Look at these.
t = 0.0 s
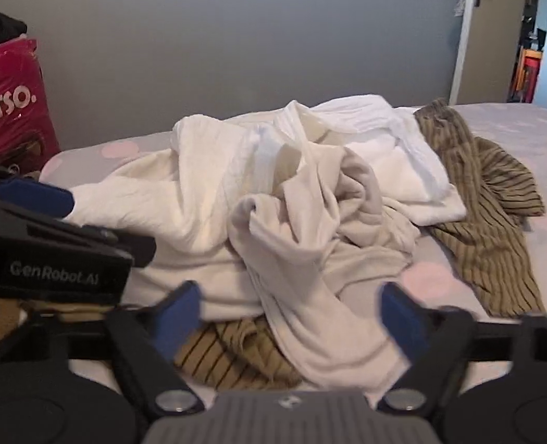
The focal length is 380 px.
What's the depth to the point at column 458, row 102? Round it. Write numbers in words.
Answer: One hundred ninety-six centimetres
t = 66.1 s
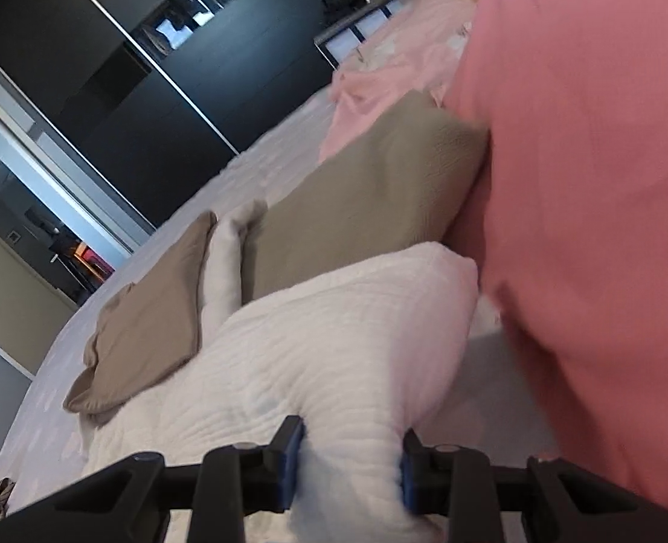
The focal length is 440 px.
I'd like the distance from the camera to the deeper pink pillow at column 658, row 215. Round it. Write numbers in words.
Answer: Thirteen centimetres
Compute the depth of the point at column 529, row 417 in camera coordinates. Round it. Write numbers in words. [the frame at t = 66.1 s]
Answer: Twenty-two centimetres
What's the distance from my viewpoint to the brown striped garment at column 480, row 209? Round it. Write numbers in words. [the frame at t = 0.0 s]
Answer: Forty-nine centimetres
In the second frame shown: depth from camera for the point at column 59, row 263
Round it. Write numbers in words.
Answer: Four hundred nineteen centimetres
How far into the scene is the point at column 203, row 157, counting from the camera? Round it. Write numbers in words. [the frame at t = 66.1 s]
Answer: Two hundred forty-four centimetres
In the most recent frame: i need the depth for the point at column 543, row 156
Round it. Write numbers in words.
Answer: Twenty-two centimetres
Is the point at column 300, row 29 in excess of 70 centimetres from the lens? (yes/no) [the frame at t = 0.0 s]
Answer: Yes
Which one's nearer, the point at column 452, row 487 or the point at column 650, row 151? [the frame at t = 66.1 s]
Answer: The point at column 452, row 487
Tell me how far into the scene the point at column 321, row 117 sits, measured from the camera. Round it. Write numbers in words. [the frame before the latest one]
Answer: Fifty-four centimetres
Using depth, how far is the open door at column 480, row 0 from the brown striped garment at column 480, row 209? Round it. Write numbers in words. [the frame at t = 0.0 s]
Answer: One hundred eighty-six centimetres
